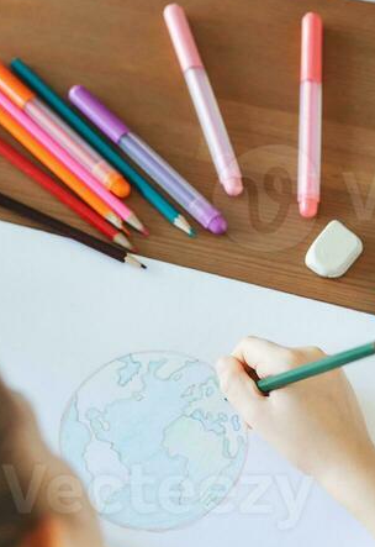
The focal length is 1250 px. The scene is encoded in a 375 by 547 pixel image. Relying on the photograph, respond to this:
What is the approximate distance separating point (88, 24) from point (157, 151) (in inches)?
4.5

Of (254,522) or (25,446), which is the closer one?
(25,446)

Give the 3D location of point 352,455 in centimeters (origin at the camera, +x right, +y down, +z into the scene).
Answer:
(10, 11, 78)

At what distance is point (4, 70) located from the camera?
35.2 inches

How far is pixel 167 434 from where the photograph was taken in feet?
2.70

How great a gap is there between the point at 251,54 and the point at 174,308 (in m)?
0.20

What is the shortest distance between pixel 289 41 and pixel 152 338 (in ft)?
0.80

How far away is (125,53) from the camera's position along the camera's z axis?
90 cm

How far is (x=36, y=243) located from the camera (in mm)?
862

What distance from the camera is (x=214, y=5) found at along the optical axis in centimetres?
91

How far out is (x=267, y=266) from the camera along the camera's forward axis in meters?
0.85

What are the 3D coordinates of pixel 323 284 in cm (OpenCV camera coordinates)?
(9, 1, 84)

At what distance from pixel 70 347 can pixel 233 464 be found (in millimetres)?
134

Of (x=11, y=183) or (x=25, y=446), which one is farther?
(x=11, y=183)

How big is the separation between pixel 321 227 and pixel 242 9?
0.18 meters

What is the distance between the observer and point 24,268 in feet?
2.81

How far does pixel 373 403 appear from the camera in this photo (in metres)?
0.82

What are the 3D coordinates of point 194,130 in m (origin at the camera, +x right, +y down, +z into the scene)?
(0.00, -0.10, 0.88)

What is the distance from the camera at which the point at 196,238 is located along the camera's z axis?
86cm

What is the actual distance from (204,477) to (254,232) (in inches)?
6.7
